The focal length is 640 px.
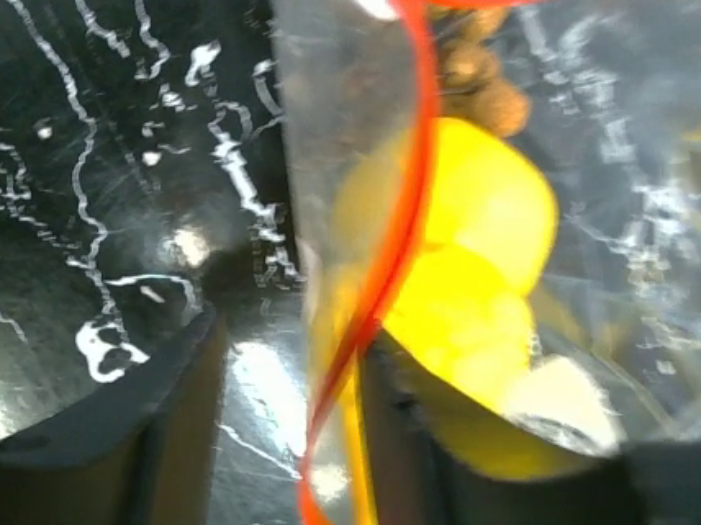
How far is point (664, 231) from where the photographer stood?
0.405 metres

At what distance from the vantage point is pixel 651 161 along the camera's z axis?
0.400 metres

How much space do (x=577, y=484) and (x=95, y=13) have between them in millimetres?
307

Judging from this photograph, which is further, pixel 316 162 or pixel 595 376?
pixel 595 376

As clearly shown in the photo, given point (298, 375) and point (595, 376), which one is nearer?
point (298, 375)

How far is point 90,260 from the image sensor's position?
0.946 feet

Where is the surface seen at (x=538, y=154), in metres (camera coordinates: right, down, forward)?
(0.106, -0.062, 0.372)

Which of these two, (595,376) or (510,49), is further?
(595,376)

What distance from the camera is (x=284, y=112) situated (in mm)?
319

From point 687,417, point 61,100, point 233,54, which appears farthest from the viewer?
point 687,417

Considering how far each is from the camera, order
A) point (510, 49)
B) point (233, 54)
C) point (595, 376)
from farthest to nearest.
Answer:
point (595, 376)
point (510, 49)
point (233, 54)

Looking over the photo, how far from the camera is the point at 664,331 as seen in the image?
407 mm

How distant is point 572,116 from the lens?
0.379 meters

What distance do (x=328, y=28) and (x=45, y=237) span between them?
17.3 centimetres

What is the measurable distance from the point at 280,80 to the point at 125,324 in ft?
0.467

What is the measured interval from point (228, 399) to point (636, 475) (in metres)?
0.294

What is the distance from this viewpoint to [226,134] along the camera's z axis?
0.309 meters

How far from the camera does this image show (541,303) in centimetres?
37.5

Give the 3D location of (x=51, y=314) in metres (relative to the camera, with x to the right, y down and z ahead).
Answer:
(-0.137, 0.024, 0.283)

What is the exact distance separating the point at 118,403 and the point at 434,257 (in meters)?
0.145

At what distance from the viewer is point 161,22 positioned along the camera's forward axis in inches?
11.66

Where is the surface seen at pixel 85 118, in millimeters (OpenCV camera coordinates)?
(-123, -67, 285)

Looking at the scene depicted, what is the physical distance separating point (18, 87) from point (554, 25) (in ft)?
0.951
